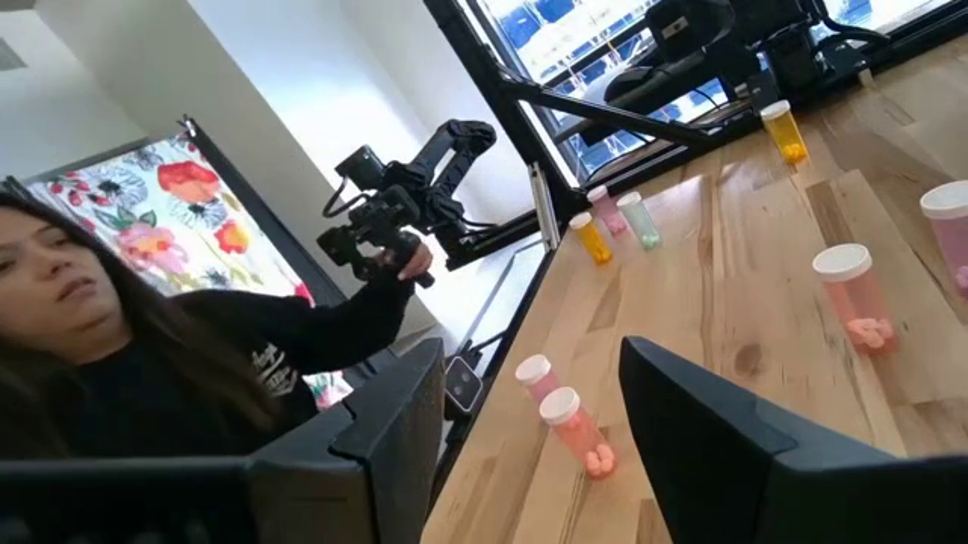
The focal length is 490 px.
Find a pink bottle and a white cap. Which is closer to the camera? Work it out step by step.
Pink bottle: pixel (566, 416), depth ≈ 30.7 cm
White cap: pixel (841, 262), depth ≈ 26.6 cm
Compare the depths: 26.6 < 30.7
Answer: white cap
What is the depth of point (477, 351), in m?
0.55
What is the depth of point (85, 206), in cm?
205.7
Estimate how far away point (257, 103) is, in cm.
287.1
